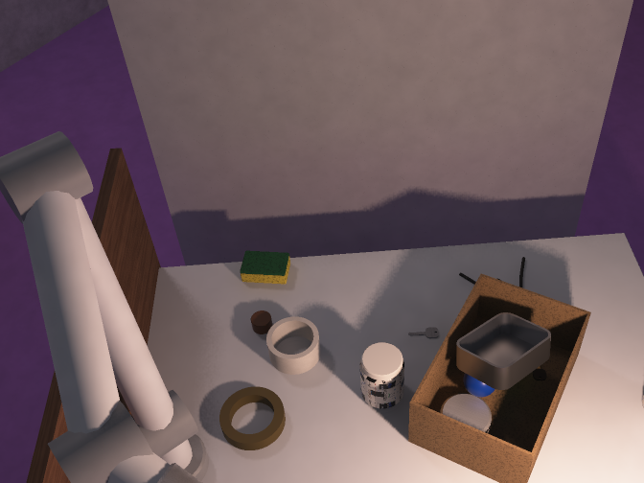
(1) depth from camera for pixel [473, 252]
a. 1.53 m
b. 2.99 m
Solution: a
(2) Let me know the depth of the sponge at pixel [265, 266].
a. 1.00 m
b. 1.50 m
Solution: b
(3) Under 1 m from the camera, pixel [380, 71]?
a. Yes
b. No
Solution: b
(4) Is the gap between the camera and pixel [131, 171] smaller than 7 m?
a. Yes
b. No
Solution: a
(5) How far is the sponge at pixel [265, 266] located from pixel [265, 397]?
a. 0.30 m
b. 0.07 m
c. 0.59 m
d. 0.15 m
Solution: a
